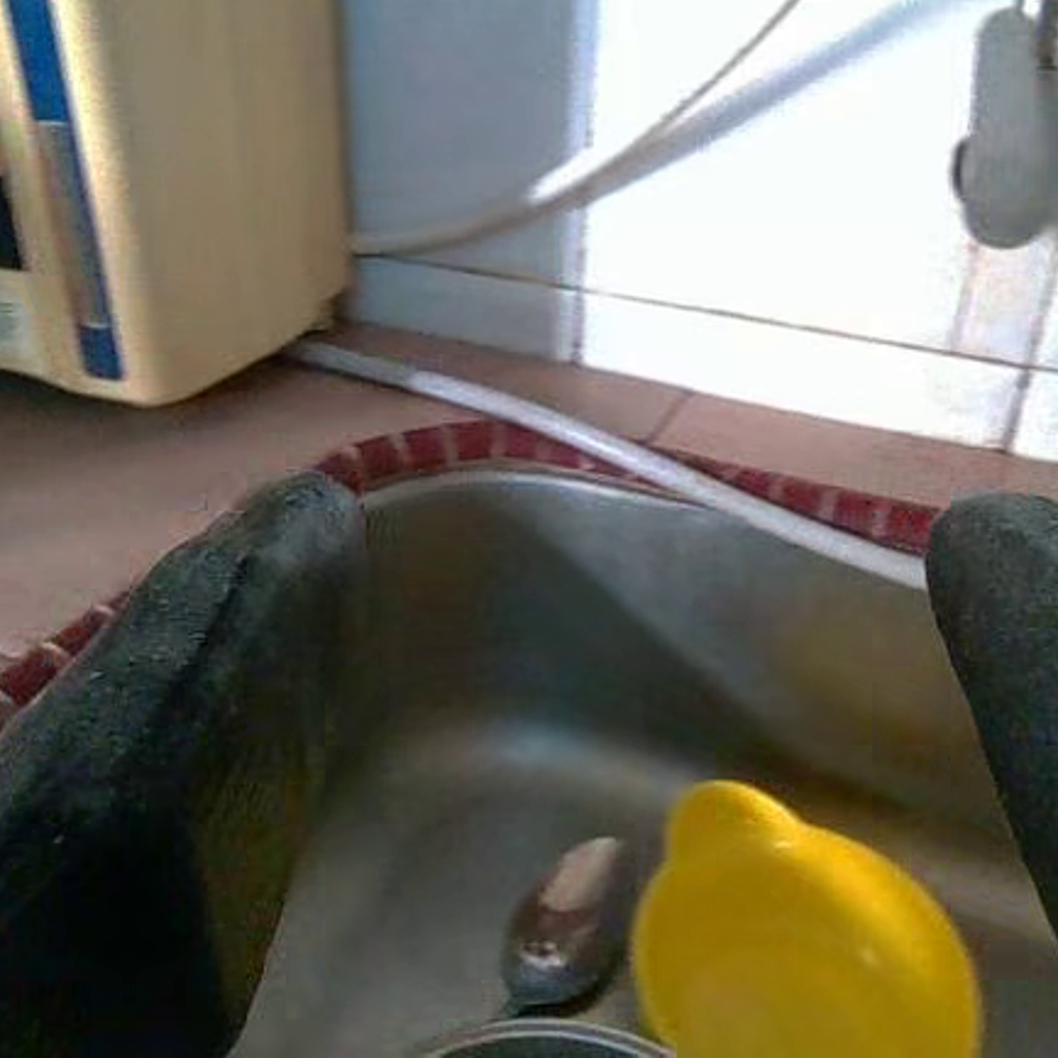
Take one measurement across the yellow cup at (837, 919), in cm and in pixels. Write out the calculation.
Physical span ≈ 10.3 cm
Edge pixels: (636, 919), (949, 919)
Span in pixels = 949 − 636 = 313 px
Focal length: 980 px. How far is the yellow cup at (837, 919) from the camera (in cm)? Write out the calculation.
Distance = focal length × physical span / span in pixels = 980 × 10.3 / 313 = 32.2 cm
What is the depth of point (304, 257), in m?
0.410
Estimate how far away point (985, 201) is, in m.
0.305
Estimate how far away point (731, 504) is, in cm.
35.4
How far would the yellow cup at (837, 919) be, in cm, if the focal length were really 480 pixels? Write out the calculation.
Distance = focal length × physical span / span in pixels = 480 × 10.3 / 313 = 15.8 cm
